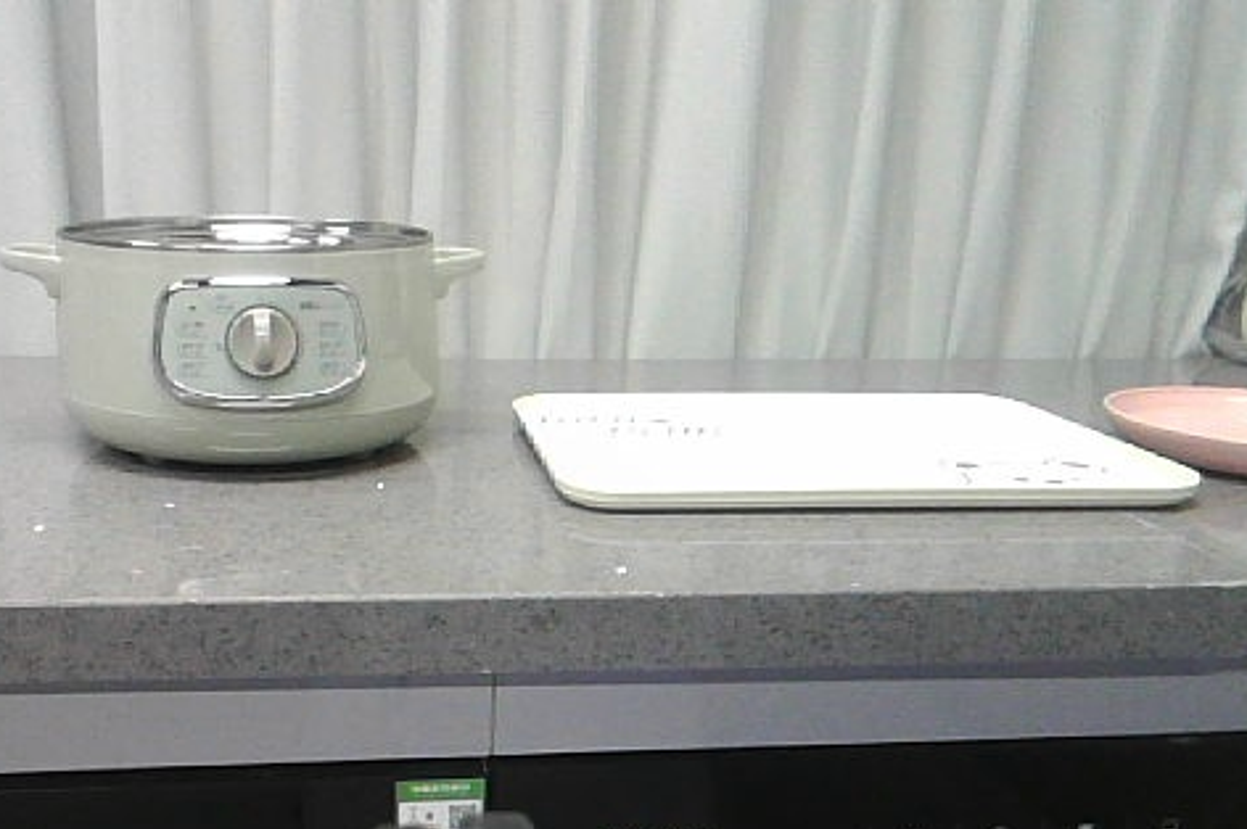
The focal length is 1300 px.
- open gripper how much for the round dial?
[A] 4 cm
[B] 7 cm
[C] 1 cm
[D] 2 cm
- [A] 4 cm
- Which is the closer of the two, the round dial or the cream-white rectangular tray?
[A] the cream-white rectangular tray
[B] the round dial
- [B] the round dial
